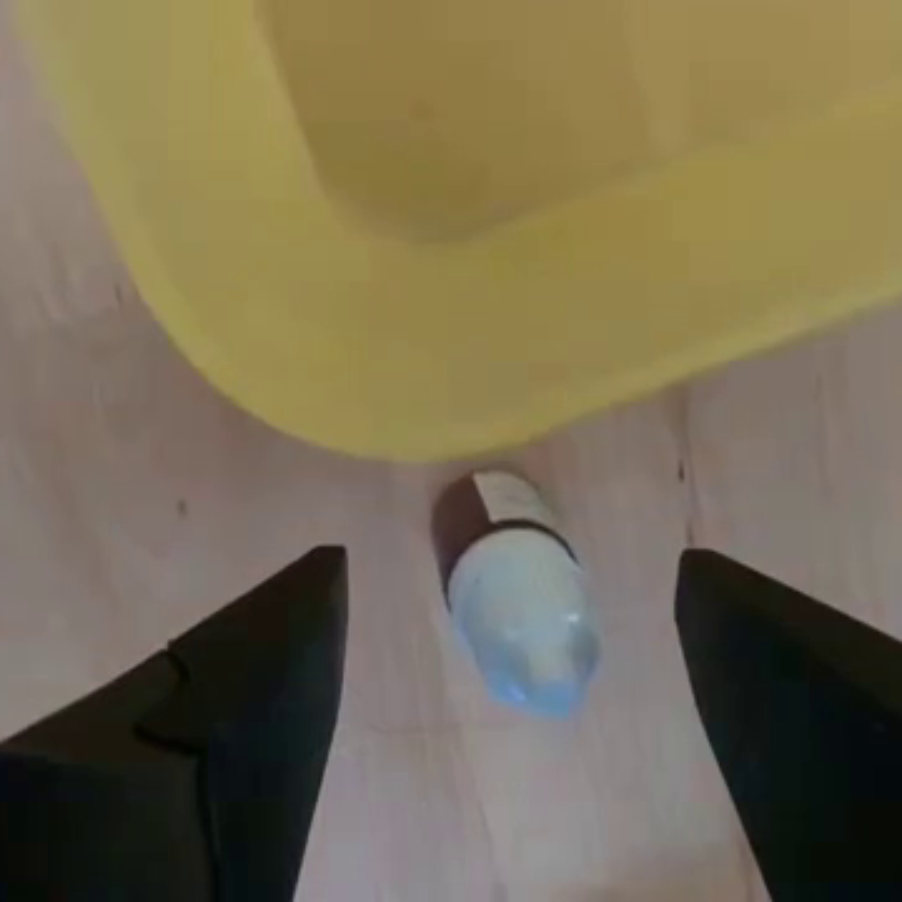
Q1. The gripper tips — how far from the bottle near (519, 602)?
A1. 1.5 cm

